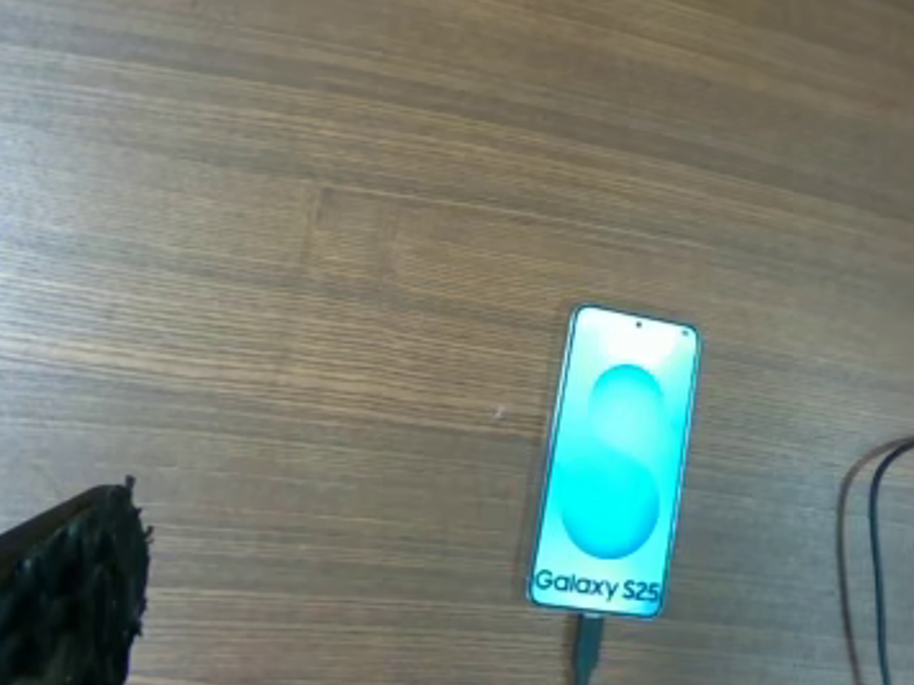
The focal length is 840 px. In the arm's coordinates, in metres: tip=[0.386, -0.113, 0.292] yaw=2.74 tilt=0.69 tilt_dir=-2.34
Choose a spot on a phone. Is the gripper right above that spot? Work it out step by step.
Phone: pixel (612, 488)
Spot straight below the gripper: (355, 426)
Gap right in the image ≈ 0.125 m
Gap up in the image ≈ -0.031 m
Image right, in the arm's axes = (cos(yaw), sin(yaw)) = (cos(2.74), sin(2.74)) = (-0.920, 0.391)
Image up, in the arm's axes = (-sin(yaw), cos(yaw)) = (-0.391, -0.920)
Move = gap right × image right + gap up × image up = 0.125 × (-0.920, 0.391) + (-0.031) × (-0.391, -0.920) = (-0.103, 0.077) m
Target = tip + move = (0.386, -0.113) + (-0.103, 0.077) = (0.283, -0.036) m
Distance to move = √((-0.103)² + 0.077²) = 0.129 m
Lined up (within 0.02 m)? 0.129 ≥ 0.02, so no
